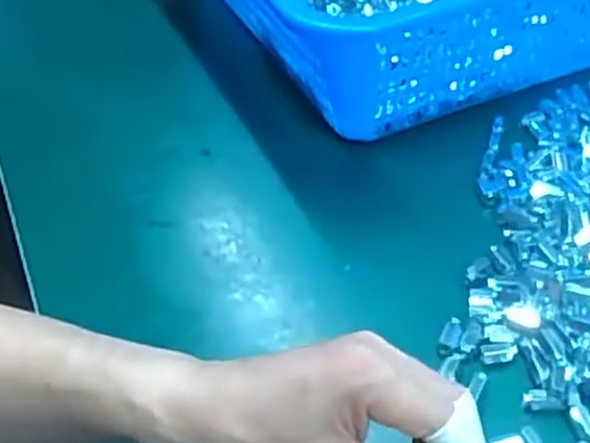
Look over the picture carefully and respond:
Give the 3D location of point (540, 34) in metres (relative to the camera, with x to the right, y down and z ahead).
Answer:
(0.208, -0.158, 0.626)

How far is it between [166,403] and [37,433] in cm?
8.2

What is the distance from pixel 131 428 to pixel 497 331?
0.722ft

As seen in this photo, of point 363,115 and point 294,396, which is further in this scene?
point 363,115

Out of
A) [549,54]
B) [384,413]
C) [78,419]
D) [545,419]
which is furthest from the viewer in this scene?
[549,54]

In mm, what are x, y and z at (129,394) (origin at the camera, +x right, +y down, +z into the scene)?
(-72, 76, 347)

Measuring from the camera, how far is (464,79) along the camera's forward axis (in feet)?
1.99

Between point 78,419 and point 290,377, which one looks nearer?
point 290,377

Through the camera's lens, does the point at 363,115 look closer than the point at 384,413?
No

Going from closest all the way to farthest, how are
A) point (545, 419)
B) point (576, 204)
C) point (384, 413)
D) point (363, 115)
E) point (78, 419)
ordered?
1. point (384, 413)
2. point (78, 419)
3. point (545, 419)
4. point (576, 204)
5. point (363, 115)

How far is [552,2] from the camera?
1.974 ft

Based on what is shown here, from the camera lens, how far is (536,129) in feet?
1.99

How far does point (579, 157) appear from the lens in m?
0.55

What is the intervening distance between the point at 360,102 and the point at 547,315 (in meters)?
0.22

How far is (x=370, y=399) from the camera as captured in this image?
31.7 centimetres

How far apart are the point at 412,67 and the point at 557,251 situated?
0.18 metres

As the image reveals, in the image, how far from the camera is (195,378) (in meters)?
0.35

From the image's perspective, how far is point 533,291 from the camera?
0.46 meters

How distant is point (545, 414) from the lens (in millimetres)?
408

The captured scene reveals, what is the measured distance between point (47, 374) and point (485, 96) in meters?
0.42

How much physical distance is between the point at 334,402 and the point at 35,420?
0.15 metres

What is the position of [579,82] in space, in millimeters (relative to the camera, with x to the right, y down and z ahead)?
(252, -123, 652)

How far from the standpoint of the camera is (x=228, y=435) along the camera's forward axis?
331 mm
